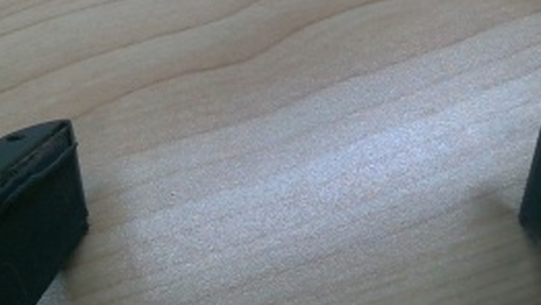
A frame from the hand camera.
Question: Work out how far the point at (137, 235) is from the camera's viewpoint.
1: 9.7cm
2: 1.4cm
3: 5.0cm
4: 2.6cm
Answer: 1: 9.7cm

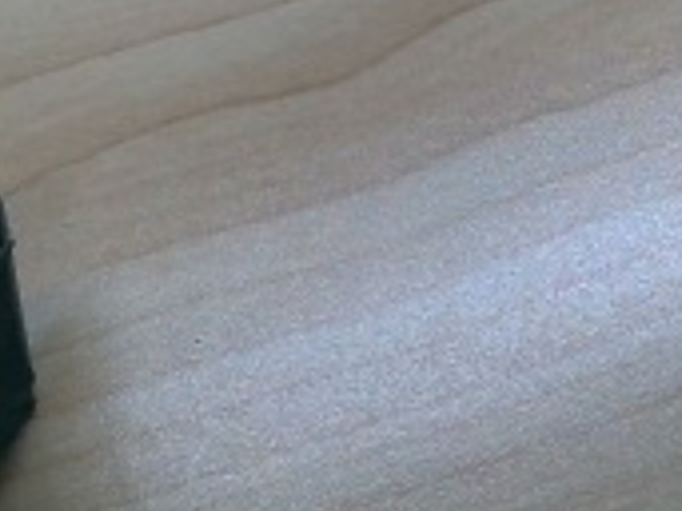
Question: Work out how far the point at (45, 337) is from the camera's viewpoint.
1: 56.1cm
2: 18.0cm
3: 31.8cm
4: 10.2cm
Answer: 4: 10.2cm

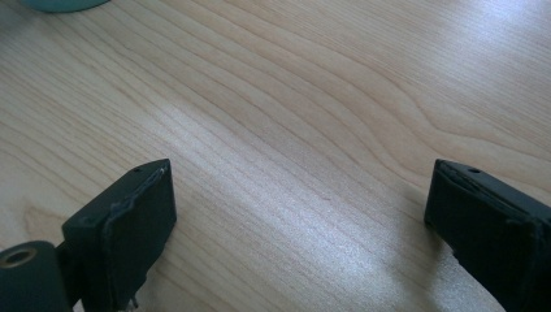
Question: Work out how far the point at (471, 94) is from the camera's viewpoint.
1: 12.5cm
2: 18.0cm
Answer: 1: 12.5cm

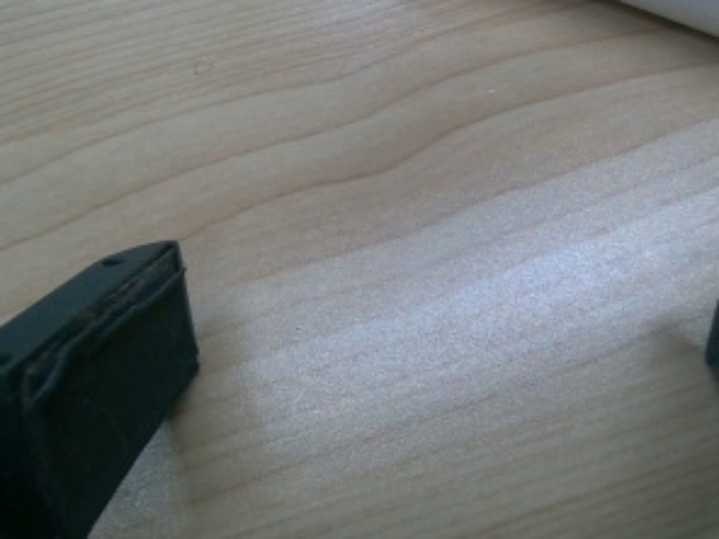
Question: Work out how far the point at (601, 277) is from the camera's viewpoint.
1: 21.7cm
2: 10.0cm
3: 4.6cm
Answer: 2: 10.0cm

